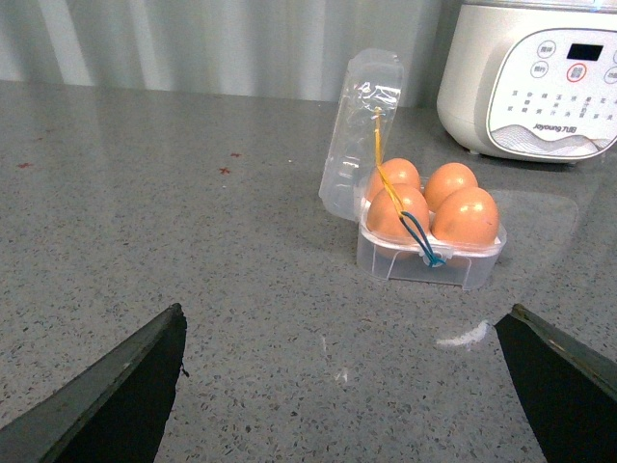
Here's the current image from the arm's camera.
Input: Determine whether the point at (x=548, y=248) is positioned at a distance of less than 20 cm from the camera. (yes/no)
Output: No.
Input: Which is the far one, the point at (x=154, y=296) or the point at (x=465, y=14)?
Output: The point at (x=465, y=14) sits farther back.
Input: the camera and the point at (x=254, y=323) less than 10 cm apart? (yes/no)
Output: No.
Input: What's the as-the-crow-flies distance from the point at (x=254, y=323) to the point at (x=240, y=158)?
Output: It's about 27.0 cm.
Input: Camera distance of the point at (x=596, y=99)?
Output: I'd say 40.5 cm.
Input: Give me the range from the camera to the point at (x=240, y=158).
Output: I'd say 45.2 cm.
